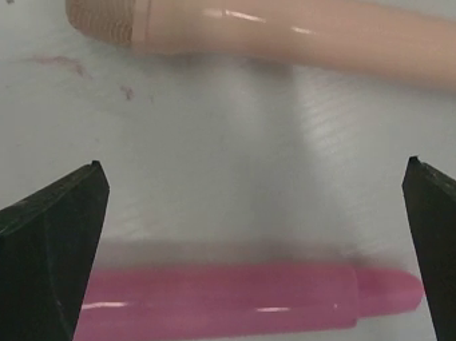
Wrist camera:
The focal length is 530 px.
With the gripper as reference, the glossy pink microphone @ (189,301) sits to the left.
